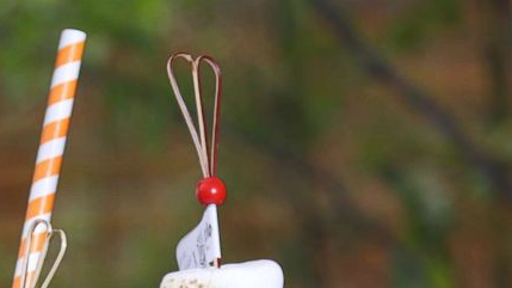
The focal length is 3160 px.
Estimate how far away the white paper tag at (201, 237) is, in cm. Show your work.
Edges: (207, 206), (207, 268)
Actual size ≈ 3.0 cm
Size in pixels = 268 - 206 = 62 px
Distance = focal length · actual size / size in pixels = 3160 · 3.0 / 62 = 152.9 cm
